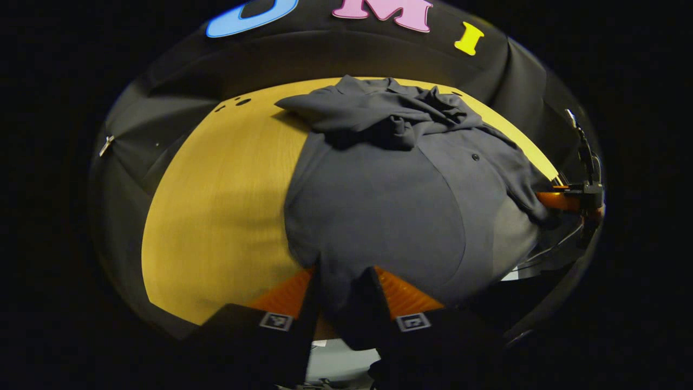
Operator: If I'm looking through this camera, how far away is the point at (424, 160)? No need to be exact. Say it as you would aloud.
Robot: twenty centimetres
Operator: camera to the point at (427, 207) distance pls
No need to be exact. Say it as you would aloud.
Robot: sixteen centimetres
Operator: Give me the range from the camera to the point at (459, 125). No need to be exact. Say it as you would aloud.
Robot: twenty-three centimetres
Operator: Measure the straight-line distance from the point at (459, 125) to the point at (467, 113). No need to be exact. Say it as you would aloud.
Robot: seven centimetres
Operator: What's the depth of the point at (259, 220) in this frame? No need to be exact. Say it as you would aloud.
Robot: seventeen centimetres
